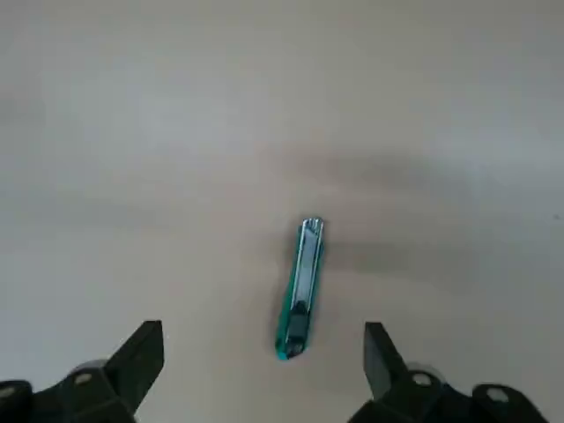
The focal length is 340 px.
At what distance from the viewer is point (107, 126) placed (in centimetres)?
36.1

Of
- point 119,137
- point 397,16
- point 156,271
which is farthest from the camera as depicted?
point 156,271

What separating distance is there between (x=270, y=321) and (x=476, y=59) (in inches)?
13.93

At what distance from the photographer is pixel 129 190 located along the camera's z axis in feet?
1.227

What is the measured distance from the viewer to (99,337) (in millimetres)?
411

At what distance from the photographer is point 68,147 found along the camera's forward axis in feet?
1.202

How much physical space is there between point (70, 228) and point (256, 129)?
23.8 cm

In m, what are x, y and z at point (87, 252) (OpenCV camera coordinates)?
(-0.225, 0.041, 0.389)

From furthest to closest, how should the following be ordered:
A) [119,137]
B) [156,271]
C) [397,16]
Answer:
[156,271]
[119,137]
[397,16]

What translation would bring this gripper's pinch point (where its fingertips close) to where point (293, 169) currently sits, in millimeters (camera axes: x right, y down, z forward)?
(18, -100, 209)

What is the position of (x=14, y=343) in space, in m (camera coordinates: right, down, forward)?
(-0.329, 0.155, 0.415)

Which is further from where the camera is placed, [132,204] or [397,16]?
[132,204]

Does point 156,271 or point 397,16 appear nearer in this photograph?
point 397,16

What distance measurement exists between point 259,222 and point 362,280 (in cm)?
13.4

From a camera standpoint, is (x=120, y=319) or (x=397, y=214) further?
(x=120, y=319)

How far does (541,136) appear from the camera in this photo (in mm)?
351

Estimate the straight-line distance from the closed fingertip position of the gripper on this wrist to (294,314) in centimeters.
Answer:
23.5

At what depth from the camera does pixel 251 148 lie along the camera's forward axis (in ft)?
1.187

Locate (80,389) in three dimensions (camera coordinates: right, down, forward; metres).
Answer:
(-0.055, 0.047, 0.091)

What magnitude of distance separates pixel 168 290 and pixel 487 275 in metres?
0.364

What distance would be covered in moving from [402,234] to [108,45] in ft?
1.201

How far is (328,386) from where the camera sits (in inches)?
16.37

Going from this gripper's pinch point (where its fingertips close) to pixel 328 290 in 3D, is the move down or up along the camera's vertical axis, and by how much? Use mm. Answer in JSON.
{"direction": "down", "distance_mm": 34}

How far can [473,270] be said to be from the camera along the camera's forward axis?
0.382 m

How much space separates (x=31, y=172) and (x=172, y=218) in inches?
6.41

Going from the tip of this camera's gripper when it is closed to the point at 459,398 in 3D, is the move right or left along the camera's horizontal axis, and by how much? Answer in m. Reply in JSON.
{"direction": "right", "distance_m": 0.058}

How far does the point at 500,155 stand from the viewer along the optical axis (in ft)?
1.168
